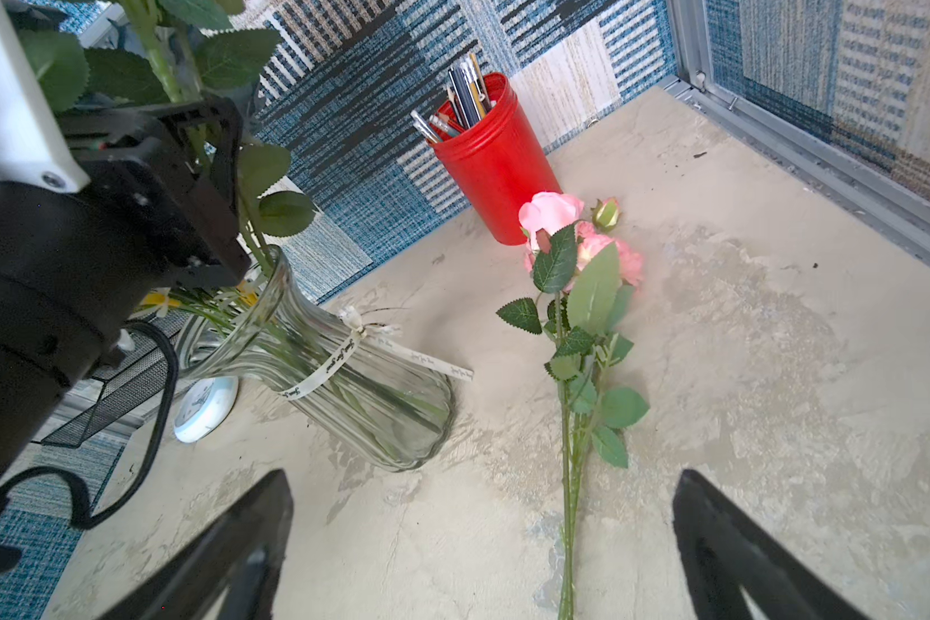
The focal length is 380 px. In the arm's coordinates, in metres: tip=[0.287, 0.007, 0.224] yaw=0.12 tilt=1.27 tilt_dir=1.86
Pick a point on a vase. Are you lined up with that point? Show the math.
Vase: at (384, 405)
Going straight down, the gripper lands at: (666, 599)
Gap right in the image ≈ -0.178 m
Gap up in the image ≈ 0.121 m
Image right, in the arm's axes = (cos(yaw), sin(yaw)) = (cos(0.12), sin(0.12)) = (0.993, 0.120)
Image up, in the arm's axes = (-sin(yaw), cos(yaw)) = (-0.120, 0.993)
Move = gap right × image right + gap up × image up = -0.178 × (0.993, 0.120) + 0.121 × (-0.120, 0.993) = (-0.191, 0.099) m
New position = tip + move = (0.287, 0.007) + (-0.191, 0.099) = (0.096, 0.106) m
Length of the move = √((-0.191)² + 0.099²) = 0.215 m
Lined up (within 0.02 m)? 0.215 ≥ 0.02, so no
